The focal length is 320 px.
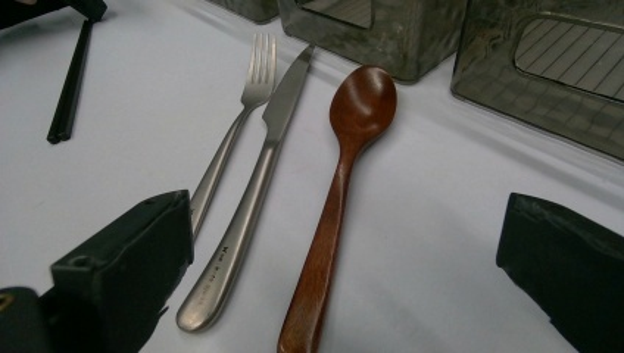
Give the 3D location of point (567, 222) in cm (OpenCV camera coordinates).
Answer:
(5.4, 1.0, 6.7)

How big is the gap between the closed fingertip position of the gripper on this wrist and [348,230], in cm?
5.2

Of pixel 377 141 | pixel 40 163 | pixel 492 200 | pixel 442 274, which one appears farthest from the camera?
pixel 40 163

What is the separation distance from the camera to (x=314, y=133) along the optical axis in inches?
8.16

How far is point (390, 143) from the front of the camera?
19.3cm

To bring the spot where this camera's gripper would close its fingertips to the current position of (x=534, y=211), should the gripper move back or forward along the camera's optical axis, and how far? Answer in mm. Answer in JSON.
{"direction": "back", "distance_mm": 39}

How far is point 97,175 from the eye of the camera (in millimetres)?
213

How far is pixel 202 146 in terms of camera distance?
215mm

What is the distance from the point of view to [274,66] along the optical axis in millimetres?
259

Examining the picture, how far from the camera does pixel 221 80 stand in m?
0.266

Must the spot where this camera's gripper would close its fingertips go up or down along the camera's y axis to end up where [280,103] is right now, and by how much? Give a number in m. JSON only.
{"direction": "up", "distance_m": 0.058}

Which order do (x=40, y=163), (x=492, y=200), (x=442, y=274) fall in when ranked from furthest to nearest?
(x=40, y=163)
(x=492, y=200)
(x=442, y=274)

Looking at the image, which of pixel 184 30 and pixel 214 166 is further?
pixel 184 30

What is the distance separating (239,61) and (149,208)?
0.236 meters

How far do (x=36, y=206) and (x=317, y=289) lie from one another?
0.192 metres

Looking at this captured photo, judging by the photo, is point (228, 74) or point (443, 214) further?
point (228, 74)

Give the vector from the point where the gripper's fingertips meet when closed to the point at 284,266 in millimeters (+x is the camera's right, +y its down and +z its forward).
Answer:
(-21, 36, 39)

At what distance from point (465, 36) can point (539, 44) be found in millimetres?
83

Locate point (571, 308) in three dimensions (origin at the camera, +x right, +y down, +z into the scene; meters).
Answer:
(0.054, 0.027, 0.066)

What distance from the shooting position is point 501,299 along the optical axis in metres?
0.129

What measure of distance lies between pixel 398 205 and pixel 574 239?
0.100 meters

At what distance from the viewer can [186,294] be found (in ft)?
0.490

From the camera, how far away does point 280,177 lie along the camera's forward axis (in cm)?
18.8

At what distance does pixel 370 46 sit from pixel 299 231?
0.147m

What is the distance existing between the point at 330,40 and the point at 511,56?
0.443ft

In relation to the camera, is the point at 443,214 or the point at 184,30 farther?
the point at 184,30

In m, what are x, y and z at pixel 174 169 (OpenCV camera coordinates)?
(-0.088, -0.004, 0.205)
